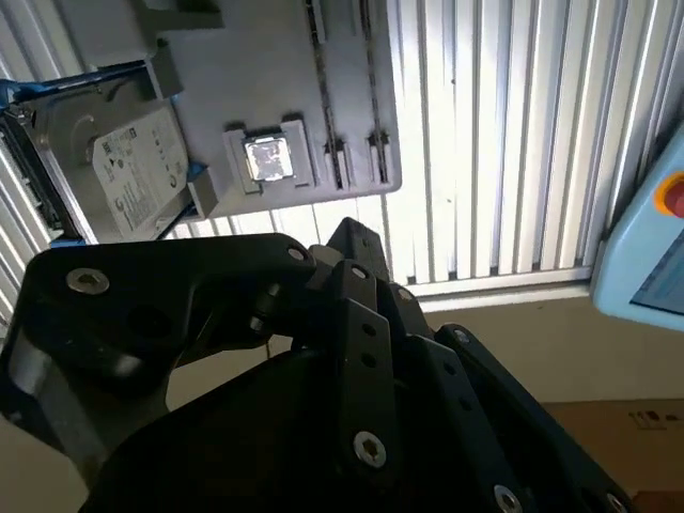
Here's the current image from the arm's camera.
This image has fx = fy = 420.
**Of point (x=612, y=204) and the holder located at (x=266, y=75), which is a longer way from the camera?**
Point (x=612, y=204).

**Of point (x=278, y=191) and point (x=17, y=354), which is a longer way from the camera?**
Point (x=278, y=191).

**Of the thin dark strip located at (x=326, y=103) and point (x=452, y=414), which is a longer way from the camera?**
The thin dark strip located at (x=326, y=103).

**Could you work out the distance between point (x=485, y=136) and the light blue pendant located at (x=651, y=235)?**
About 0.163 m.

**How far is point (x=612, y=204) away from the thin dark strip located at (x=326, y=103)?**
About 0.265 m.

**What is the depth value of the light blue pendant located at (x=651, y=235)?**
About 0.349 m.

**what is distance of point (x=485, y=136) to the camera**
About 0.343 m.

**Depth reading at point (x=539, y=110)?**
About 0.331 m.

